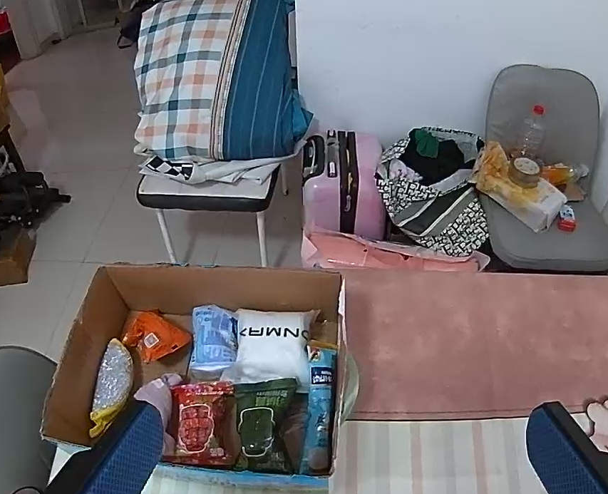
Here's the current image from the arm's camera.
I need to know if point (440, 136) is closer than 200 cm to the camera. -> Yes
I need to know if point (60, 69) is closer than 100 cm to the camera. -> No
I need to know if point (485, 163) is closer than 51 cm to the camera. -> No
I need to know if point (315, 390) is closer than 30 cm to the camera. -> No
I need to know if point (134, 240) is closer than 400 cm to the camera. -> Yes
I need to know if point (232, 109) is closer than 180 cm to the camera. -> Yes
